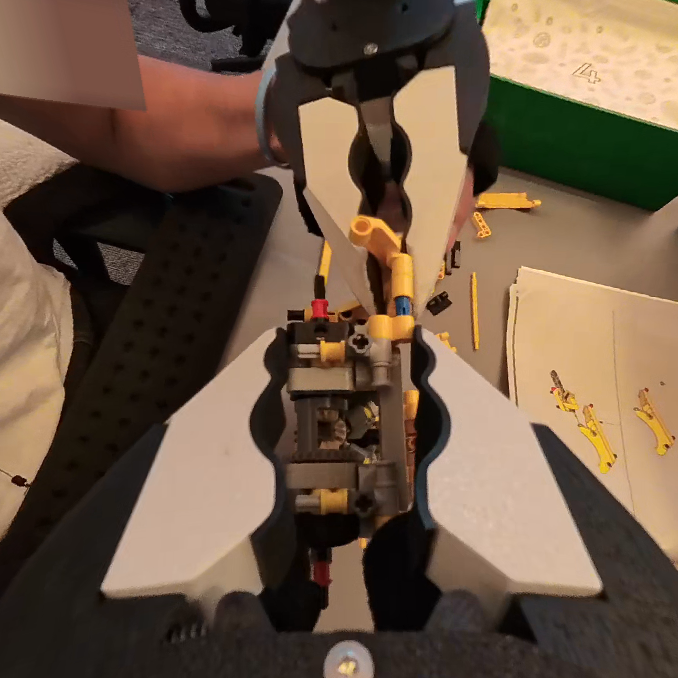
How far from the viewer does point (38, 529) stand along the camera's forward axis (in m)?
0.314

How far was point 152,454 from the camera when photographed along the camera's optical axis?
8.5cm

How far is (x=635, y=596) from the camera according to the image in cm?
5.5

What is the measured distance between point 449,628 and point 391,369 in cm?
9.2

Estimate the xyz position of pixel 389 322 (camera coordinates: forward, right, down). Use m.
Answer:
(0.142, 0.018, -0.005)

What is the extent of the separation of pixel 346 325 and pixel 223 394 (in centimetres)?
5.6

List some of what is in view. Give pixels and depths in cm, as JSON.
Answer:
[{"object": "green bin", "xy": [616, 146], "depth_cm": 43.6}]

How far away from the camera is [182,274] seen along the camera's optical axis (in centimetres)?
40.6

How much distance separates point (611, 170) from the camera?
1.520 feet

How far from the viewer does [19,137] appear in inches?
19.42

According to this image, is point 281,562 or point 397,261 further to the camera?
point 397,261

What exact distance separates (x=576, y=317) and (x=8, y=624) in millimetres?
482

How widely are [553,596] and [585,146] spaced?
51.0 centimetres

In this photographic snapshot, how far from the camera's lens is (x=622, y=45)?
518mm

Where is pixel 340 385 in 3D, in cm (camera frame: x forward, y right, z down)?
(13.9, 0.1, 1.6)

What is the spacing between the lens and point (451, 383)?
10.4 cm
